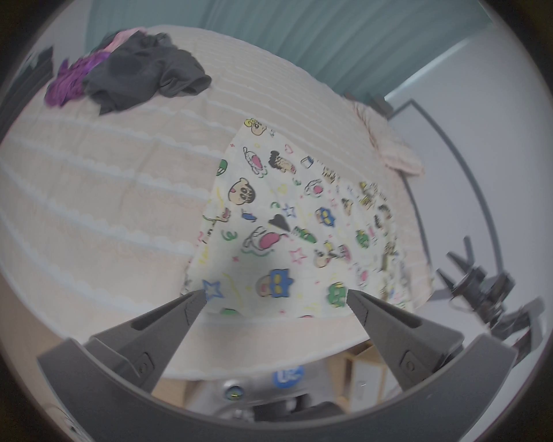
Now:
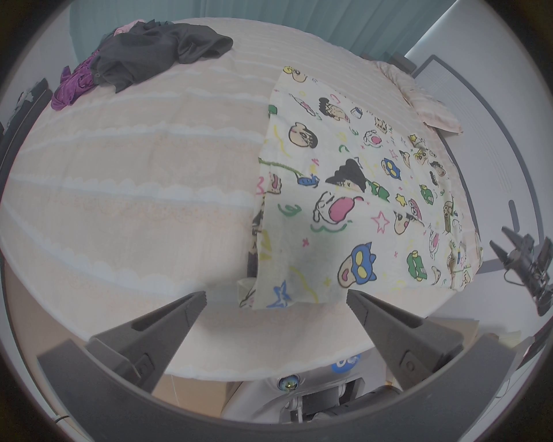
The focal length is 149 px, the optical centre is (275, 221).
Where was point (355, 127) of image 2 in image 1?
[300, 178]
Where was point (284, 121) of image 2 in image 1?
[228, 180]
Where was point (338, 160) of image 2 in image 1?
[269, 214]
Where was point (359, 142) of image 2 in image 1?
[299, 192]
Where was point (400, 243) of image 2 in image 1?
[318, 285]
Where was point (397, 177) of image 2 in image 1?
[331, 225]
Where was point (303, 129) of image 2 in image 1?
[245, 185]
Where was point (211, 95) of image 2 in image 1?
[175, 144]
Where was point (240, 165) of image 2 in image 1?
[187, 220]
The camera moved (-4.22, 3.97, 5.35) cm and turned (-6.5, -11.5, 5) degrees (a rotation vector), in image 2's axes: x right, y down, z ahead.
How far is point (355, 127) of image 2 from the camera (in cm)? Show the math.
Match in image 1: (300, 178)
Lens distortion: too large to triangulate
Depth ≈ 21.2 cm
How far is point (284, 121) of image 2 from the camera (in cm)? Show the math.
Match in image 1: (228, 180)
Lens distortion: too large to triangulate
Depth ≈ 16.2 cm
